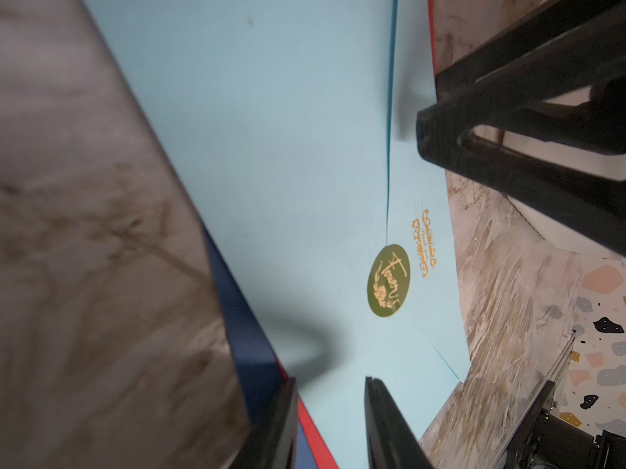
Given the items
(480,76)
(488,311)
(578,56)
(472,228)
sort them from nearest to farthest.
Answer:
(578,56) < (480,76) < (472,228) < (488,311)

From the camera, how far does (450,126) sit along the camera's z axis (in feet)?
0.248

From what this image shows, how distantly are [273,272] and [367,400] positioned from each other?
4.9 centimetres

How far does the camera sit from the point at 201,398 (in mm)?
79

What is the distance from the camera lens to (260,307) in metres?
0.083

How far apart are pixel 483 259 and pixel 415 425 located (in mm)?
116

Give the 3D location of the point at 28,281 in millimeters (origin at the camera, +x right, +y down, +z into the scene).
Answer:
(-56, 9, 56)

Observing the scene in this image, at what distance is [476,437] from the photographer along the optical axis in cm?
22.7

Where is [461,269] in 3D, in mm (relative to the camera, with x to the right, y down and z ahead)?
(97, 21, 164)

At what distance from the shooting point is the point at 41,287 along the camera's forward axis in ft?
0.188

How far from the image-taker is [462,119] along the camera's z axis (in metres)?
0.073

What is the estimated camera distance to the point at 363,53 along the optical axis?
0.090 metres

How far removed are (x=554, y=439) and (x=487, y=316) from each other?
31.5 centimetres

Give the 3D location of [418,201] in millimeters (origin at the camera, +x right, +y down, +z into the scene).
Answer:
(50, -15, 122)

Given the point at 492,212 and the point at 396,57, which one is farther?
the point at 492,212

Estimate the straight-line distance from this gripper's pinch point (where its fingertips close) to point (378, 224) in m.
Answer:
0.062

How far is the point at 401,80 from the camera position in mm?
102

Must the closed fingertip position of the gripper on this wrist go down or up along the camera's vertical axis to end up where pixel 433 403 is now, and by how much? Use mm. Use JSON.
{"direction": "down", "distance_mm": 51}

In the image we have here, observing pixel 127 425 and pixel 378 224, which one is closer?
pixel 127 425

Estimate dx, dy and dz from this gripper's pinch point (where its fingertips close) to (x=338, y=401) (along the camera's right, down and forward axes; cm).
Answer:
(0.4, 1.3, 1.5)

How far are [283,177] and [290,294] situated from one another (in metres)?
0.036

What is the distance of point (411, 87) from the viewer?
10.6 centimetres

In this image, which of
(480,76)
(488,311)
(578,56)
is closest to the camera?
(578,56)

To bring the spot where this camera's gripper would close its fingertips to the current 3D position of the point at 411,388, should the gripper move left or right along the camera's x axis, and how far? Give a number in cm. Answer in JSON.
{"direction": "right", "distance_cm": 4.9}

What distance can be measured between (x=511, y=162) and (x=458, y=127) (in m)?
0.019

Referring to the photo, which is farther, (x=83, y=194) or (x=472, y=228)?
(x=472, y=228)

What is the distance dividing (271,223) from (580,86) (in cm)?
8.1
